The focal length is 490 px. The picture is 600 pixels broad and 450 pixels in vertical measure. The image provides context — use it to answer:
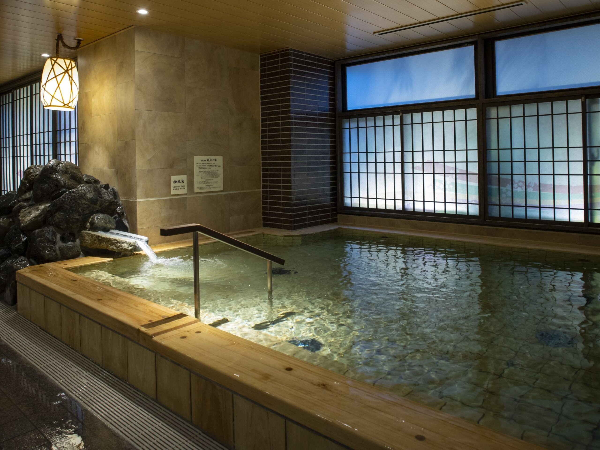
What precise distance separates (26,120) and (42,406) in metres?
9.41

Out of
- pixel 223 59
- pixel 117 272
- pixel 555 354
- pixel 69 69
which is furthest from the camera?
pixel 223 59

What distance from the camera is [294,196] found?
326 inches

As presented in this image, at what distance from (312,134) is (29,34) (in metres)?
4.48

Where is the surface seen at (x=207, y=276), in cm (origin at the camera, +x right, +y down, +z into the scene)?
(-98, 54, 519)

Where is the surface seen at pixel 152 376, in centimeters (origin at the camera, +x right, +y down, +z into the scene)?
(-82, 84, 272)

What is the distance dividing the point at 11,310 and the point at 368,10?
517 cm

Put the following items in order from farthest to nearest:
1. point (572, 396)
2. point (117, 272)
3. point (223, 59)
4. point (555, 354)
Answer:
point (223, 59) > point (117, 272) > point (555, 354) > point (572, 396)

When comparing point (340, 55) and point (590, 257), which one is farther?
point (340, 55)

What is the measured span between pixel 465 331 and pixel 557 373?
74 centimetres

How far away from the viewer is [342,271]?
17.5ft

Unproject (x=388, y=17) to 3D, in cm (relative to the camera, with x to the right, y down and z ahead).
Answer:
(116, -271, 642)

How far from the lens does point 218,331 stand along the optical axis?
9.35 ft

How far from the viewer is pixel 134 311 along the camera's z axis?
3.23 metres

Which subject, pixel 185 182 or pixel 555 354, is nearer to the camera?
pixel 555 354

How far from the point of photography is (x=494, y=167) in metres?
7.36

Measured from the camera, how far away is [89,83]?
24.8 ft

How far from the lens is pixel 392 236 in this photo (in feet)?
25.2

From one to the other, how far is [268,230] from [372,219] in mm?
1882

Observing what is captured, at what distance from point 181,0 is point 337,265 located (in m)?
3.49

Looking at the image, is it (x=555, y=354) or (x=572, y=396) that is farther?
(x=555, y=354)

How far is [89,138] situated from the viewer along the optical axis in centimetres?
768

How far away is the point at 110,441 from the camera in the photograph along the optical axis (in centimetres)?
229
